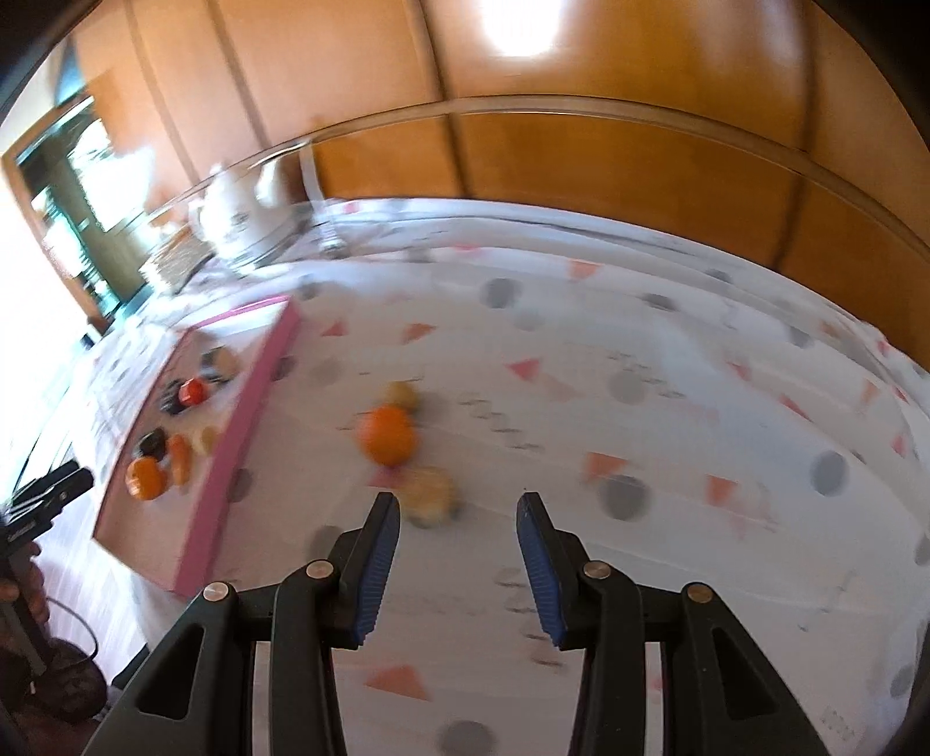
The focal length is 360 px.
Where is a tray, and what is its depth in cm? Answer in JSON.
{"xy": [166, 539], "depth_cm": 21.8}
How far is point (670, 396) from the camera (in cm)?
22.9
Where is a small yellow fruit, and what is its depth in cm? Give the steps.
Position in the image: (401, 395)
Edge pixels: (385, 388), (419, 401)
Apparent size = √((419 - 385)² + (401 - 388)²) = 36 px
True size ≈ 2.6 cm
Distance = focal length · true size / apparent size = 360 · 2.6 / 36 = 26.0 cm
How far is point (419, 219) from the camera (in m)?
0.425
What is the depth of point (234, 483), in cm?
24.5
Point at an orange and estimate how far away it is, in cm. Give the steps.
Position in the image: (385, 431)
Edge pixels: (373, 409), (400, 464)
Apparent size = √((400 - 373)² + (464 - 409)²) = 61 px
True size ≈ 3.9 cm
Distance = focal length · true size / apparent size = 360 · 3.9 / 61 = 23.0 cm
